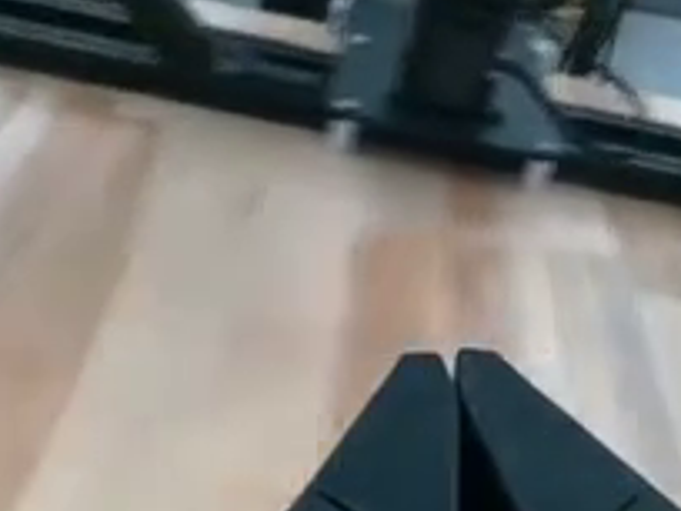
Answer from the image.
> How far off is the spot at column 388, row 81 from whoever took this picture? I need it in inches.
24 in or so.
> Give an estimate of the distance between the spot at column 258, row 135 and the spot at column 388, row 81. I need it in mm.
About 84 mm apart.
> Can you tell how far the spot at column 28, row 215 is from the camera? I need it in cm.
The spot at column 28, row 215 sits about 46 cm away.
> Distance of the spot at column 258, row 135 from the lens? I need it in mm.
577 mm.
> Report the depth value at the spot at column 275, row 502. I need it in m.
0.35 m or so.
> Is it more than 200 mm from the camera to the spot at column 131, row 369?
yes
